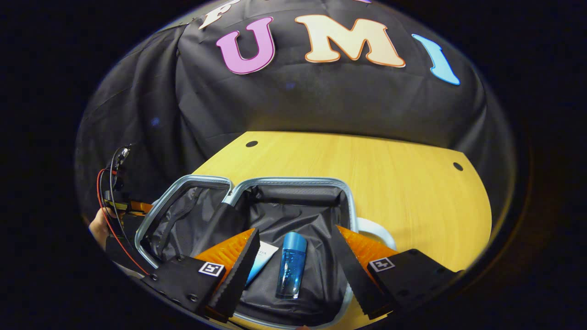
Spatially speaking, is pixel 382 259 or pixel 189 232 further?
pixel 189 232

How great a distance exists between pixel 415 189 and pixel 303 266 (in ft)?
1.17

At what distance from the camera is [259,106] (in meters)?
0.58

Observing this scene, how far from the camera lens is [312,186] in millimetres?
275

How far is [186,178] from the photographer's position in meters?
0.35

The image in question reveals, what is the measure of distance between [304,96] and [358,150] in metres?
0.30

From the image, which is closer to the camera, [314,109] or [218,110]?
[314,109]

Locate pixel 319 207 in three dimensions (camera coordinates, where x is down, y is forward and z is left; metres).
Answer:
(0.091, 0.292, -0.055)

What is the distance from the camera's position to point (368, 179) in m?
0.36

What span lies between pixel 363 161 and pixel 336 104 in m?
0.26

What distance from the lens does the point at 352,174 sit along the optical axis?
383mm

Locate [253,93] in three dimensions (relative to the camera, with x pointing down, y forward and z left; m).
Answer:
(-0.368, 0.539, 0.171)

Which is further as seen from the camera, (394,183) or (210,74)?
(210,74)

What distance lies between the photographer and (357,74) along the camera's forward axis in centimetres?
38.7

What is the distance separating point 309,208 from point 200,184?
0.971ft

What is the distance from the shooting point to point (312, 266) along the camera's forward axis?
19.5 cm

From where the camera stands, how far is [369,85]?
1.311ft

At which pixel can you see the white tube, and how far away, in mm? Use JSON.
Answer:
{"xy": [263, 261], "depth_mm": 205}
